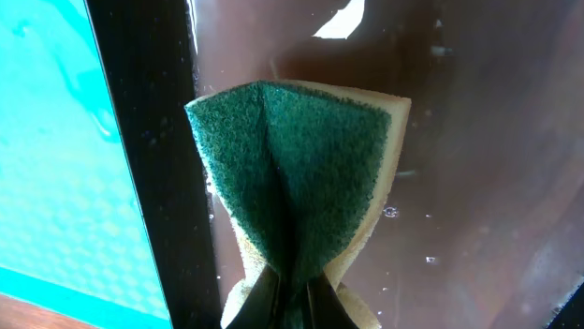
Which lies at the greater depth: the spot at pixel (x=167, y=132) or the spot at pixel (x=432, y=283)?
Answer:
spot at pixel (x=432, y=283)
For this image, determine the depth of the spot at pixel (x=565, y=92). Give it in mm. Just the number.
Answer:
96
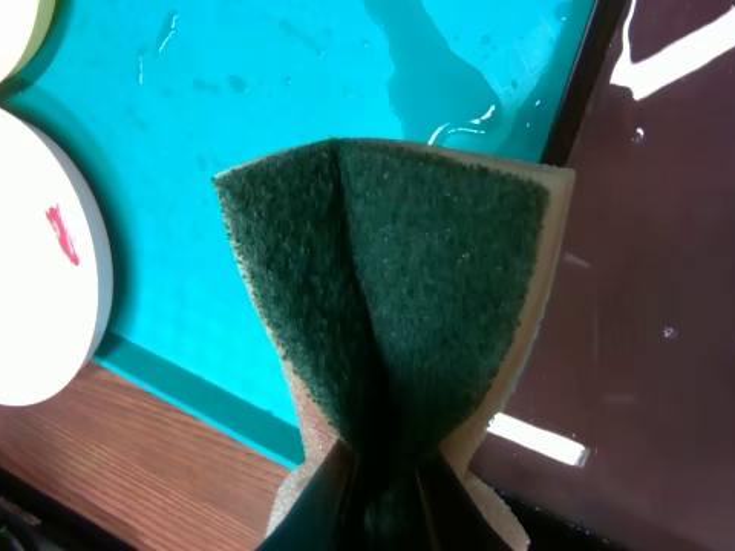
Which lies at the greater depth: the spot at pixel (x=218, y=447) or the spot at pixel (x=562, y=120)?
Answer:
spot at pixel (x=218, y=447)
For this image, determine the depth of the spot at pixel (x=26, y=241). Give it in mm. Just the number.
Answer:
322
